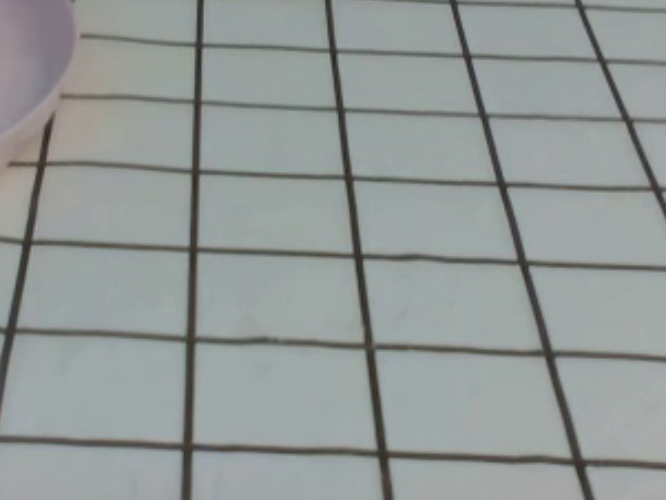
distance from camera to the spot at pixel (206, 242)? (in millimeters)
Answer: It's 428 millimeters away.
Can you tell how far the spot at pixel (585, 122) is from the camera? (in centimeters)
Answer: Somewhere near 50.8 centimeters.
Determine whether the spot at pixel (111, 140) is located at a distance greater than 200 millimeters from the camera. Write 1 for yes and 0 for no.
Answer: 1
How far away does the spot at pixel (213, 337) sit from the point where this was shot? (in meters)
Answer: That's 0.396 meters.
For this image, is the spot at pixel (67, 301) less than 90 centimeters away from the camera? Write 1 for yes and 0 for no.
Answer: 1
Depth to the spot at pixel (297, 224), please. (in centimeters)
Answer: About 44.1 centimeters from the camera.
